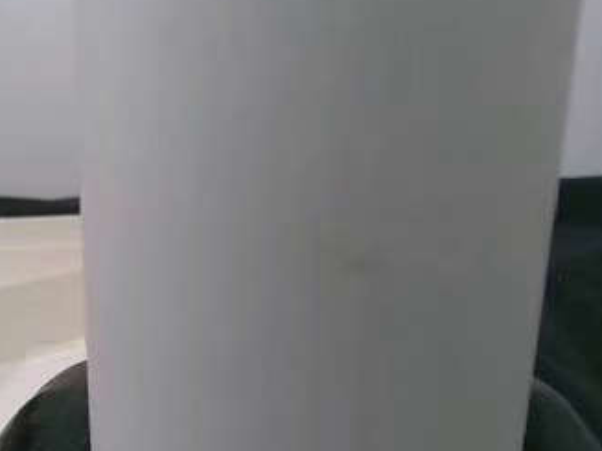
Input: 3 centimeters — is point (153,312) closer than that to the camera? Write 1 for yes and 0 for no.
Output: 0
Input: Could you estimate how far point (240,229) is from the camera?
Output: 5.3 centimeters
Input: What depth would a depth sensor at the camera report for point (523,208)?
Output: 5.9 centimeters
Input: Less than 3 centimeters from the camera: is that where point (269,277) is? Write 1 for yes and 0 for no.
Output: 0
